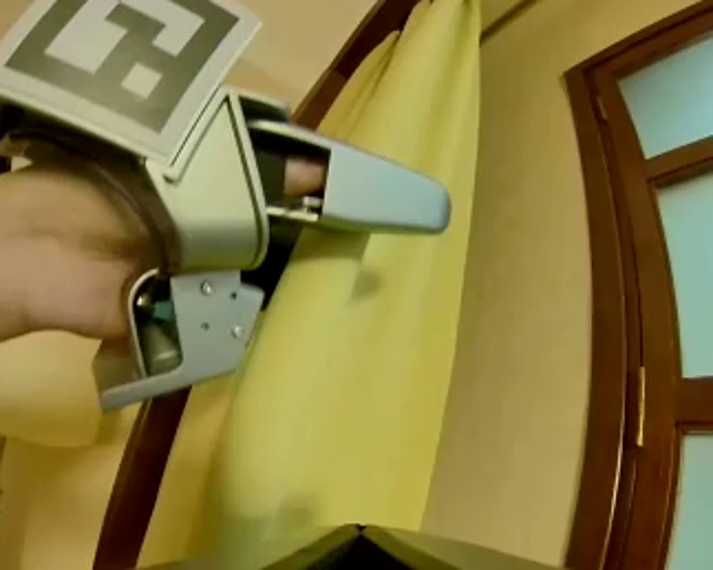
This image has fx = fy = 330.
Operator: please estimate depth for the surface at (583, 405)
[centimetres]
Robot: Approx. 23.8 cm
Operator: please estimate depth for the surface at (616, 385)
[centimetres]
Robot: Approx. 22.6 cm
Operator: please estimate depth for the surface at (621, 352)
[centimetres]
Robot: Approx. 23.8 cm
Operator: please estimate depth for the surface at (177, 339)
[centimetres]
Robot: Approx. 12.2 cm
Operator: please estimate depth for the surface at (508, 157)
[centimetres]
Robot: Approx. 49.3 cm
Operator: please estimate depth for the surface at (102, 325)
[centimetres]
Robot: Approx. 12.0 cm
